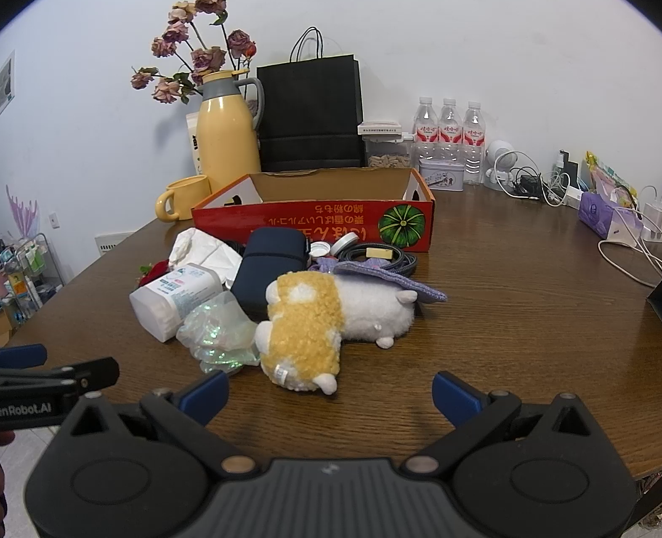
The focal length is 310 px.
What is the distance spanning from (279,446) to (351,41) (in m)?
0.891

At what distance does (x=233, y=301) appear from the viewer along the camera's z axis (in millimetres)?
230

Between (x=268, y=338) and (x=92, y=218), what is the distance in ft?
4.776

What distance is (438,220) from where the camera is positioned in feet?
1.682

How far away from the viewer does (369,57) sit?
694 mm

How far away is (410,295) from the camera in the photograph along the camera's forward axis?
239 millimetres

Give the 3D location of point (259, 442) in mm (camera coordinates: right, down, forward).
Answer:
(-48, 113, 179)

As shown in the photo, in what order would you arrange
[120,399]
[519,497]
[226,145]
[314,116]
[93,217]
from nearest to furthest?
[519,497]
[120,399]
[226,145]
[314,116]
[93,217]

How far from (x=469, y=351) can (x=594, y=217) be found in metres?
0.524

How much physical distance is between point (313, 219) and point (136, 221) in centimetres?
104.6

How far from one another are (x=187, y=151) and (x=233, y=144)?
1.345ft

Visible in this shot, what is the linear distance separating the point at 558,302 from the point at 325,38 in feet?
2.694

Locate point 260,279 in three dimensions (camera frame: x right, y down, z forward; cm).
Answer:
(-6.8, 0.9, 29.8)

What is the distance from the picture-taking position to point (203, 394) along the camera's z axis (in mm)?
103

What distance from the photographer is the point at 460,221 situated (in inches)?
20.12

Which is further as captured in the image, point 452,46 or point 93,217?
point 93,217

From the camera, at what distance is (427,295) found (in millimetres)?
249

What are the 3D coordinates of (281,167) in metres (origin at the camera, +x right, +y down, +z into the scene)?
(-0.128, -0.265, 0.777)

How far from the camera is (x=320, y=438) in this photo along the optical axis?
7.14 inches

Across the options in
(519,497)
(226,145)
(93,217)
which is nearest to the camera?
(519,497)

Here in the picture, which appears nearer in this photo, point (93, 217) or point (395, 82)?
point (395, 82)

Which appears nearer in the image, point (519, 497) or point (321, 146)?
point (519, 497)

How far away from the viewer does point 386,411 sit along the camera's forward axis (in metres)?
0.198
